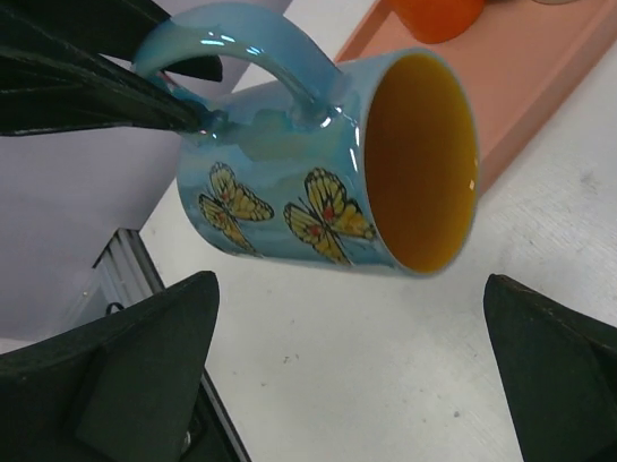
- remaining TCP advance to the peach tray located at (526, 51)?
- 29.8 centimeters along the approach axis.
- The peach tray sits on which side of the fingers, left or right?
- Hmm, right.
